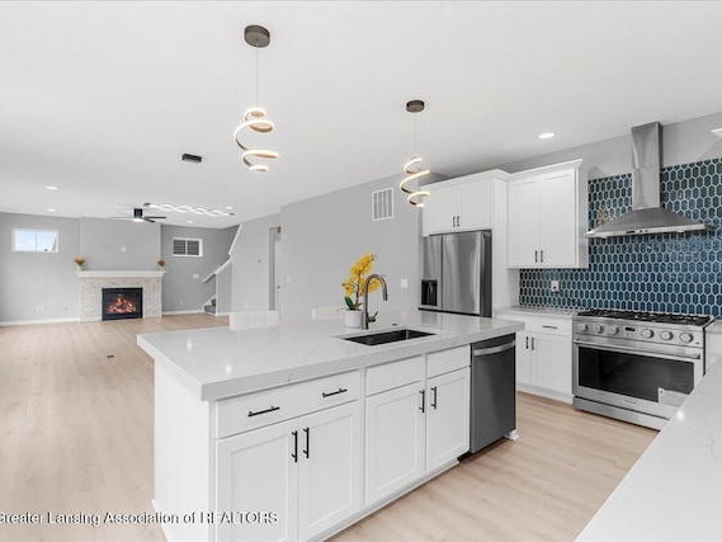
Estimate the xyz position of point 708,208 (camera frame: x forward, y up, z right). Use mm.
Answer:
(3432, 561, 3134)

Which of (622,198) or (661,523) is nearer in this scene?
(661,523)

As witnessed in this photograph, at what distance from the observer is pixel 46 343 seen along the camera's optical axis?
701 centimetres

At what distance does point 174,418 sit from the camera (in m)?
1.78

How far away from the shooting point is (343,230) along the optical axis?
6280mm

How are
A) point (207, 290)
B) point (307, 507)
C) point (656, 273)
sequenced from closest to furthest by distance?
1. point (307, 507)
2. point (656, 273)
3. point (207, 290)

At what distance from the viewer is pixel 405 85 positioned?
2861mm

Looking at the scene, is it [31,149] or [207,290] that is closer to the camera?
[31,149]

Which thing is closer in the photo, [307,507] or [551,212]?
[307,507]

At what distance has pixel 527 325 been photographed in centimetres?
408

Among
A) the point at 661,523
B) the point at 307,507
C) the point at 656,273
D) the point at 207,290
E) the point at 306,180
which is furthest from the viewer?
the point at 207,290

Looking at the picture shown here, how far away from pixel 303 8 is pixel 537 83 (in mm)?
1813

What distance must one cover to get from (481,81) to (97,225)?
419 inches

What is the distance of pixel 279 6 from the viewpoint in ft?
6.57

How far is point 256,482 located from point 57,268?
36.3 feet

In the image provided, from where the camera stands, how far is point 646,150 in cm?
361

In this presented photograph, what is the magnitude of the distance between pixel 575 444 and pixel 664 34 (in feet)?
9.35

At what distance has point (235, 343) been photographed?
2.07m

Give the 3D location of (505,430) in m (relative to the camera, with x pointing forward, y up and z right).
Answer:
(2.94, -1.24, 1.12)

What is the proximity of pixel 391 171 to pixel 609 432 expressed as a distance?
384 centimetres

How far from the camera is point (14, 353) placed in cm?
614

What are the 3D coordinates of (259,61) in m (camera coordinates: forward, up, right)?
(2.51, 1.39, -0.68)

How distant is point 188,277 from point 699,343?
1176 cm
